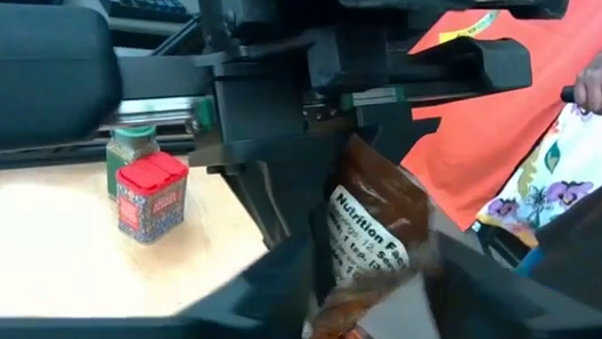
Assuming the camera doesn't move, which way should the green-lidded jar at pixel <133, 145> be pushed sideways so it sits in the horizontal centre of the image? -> Right.
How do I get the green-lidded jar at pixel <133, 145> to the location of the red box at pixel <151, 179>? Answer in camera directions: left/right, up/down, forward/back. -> Right 2.7 cm, down 3.7 cm, back 1.6 cm.
